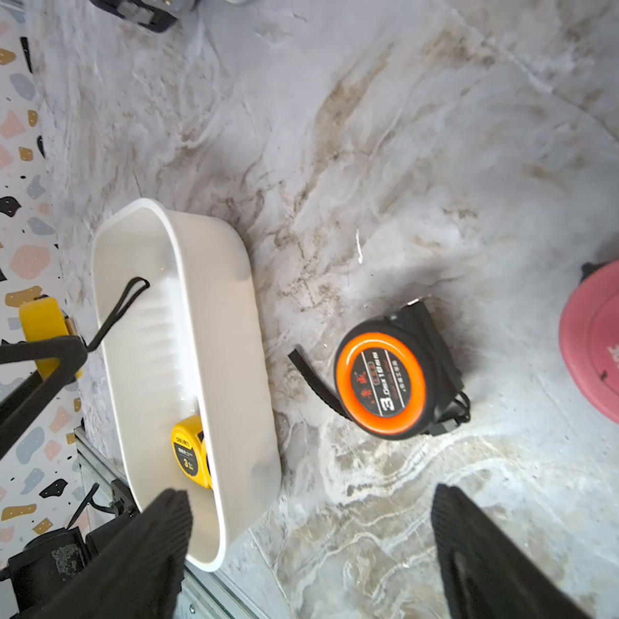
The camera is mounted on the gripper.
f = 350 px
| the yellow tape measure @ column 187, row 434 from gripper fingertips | 24.6 cm |
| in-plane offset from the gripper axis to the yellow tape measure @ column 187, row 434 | Left 11.2 cm and down 14.4 cm |
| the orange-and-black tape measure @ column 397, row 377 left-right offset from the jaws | Right 3.7 cm |
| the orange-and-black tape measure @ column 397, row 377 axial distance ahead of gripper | 6.4 cm |
